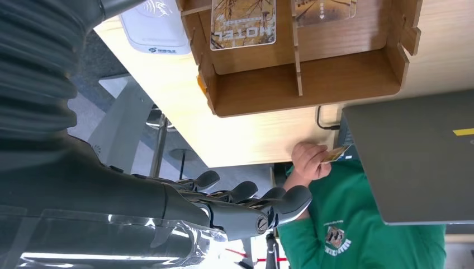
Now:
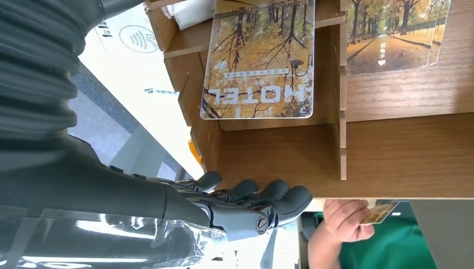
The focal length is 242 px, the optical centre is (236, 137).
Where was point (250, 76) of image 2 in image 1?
[239, 22]
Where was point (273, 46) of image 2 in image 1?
[251, 4]
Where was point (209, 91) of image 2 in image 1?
[215, 33]
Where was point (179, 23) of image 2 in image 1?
out of view
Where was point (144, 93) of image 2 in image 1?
[149, 53]
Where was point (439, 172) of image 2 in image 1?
[357, 85]
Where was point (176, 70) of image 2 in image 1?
[188, 25]
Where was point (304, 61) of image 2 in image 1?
[270, 12]
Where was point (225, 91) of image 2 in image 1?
[225, 32]
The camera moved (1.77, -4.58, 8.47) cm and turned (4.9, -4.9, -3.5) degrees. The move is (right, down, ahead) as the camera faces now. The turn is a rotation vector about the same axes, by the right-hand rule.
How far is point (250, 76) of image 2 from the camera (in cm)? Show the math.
Match in image 1: (239, 22)
Lens distortion: small
With the camera's turn undone = (239, 22) rotated by (-4.9, 4.9, 3.5) degrees = (265, 47)
Disparity in y = 47 − 76 = -29 px
Pixels from centre = 47 − 137 = -90 px
Depth = (focal length × move down − pixels from centre × move ahead) / disparity = (242 × (-4.58) − (-90) × 8.47) / (-29) = (-1108.36 − (-762.3)) / (-29) = -346.06 / (-29) = 11.9 cm
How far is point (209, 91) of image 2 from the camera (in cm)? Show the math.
Match in image 1: (215, 33)
Lens distortion: small
With the camera's turn undone = (215, 33) rotated by (-4.9, 4.9, 3.5) degrees = (242, 57)
Disparity in y = 57 − 91 = -34 px
Pixels from centre = 57 − 137 = -80 px
Depth = (focal length × move down − pixels from centre × move ahead) / disparity = (242 × (-4.58) − (-80) × 8.47) / (-34) = (-1108.36 − (-677.6)) / (-34) = -430.76 / (-34) = 12.7 cm
